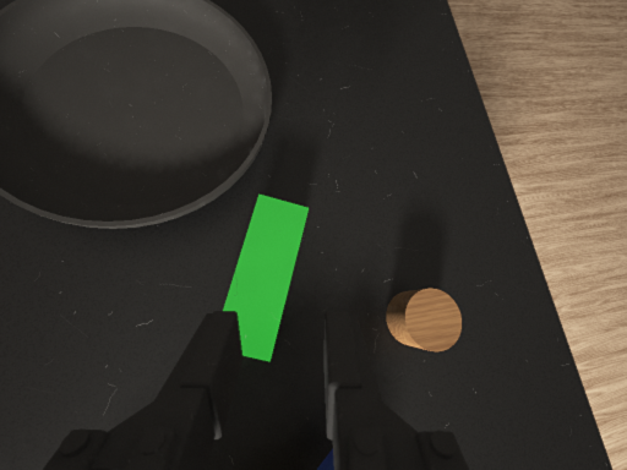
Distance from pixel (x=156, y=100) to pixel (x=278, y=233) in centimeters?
14

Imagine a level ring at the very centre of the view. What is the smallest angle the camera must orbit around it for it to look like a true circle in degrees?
17

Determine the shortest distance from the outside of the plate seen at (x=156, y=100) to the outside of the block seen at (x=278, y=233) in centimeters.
2

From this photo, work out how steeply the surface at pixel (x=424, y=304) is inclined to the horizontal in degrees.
0

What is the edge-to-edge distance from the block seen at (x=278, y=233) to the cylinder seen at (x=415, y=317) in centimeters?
7

